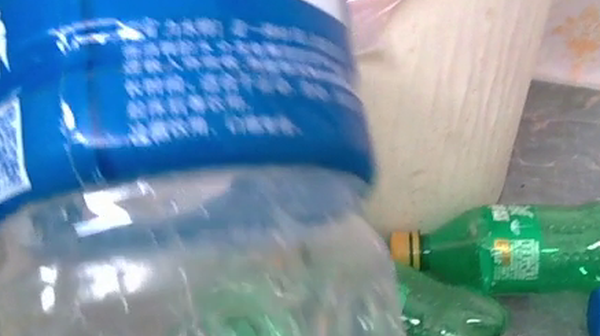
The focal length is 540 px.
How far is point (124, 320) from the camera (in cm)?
6.3
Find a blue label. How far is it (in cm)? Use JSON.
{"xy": [148, 41], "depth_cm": 6.3}
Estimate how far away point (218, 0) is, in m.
0.065
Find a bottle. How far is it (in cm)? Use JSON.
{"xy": [497, 250], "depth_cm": 33.9}
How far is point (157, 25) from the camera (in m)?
0.063
